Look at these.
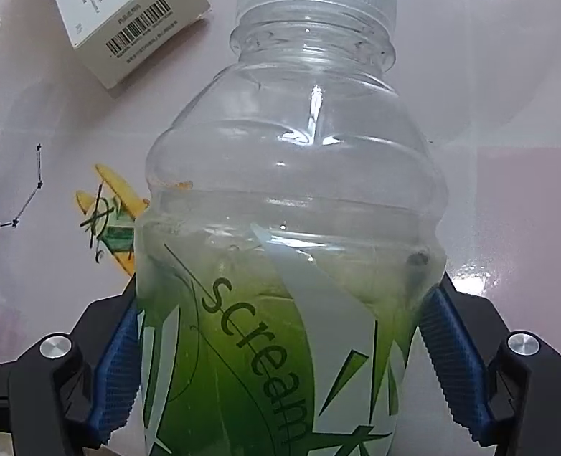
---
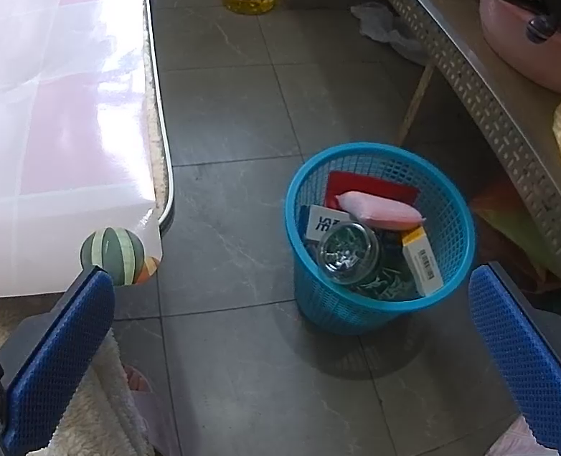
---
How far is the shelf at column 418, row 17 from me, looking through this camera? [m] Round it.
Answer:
0.60 metres
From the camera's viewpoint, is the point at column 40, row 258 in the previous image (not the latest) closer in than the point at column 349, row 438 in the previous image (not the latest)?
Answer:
No
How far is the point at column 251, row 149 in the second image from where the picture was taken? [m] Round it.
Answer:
0.85 metres
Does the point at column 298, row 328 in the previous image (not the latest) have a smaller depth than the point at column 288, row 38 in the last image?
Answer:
Yes
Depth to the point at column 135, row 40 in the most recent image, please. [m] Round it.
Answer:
0.28 metres
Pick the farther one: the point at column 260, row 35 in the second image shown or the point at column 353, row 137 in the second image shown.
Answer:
The point at column 260, row 35 in the second image shown
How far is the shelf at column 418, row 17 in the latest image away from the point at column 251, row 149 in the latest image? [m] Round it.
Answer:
0.41 metres
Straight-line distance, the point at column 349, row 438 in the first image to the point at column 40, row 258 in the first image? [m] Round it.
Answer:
0.23 metres
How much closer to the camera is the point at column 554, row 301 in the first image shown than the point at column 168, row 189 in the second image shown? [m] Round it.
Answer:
0.06 metres
